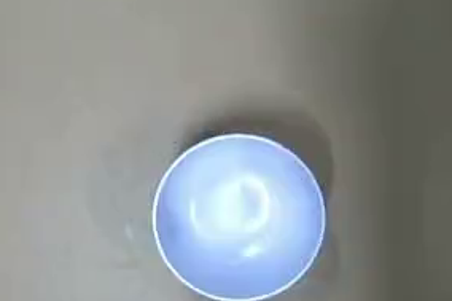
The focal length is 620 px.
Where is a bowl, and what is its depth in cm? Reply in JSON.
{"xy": [239, 217], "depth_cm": 53.6}
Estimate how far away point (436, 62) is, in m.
0.503
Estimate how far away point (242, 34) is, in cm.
51.4
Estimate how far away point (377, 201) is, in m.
0.530
